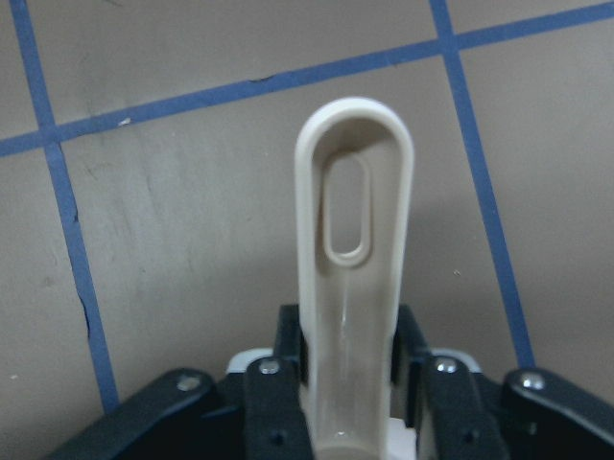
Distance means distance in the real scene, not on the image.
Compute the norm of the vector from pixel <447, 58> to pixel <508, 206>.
approx. 9.4 cm

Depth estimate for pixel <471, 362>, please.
approx. 11.3 cm

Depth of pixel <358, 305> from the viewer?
approx. 14.9 cm

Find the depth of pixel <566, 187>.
approx. 25.6 cm

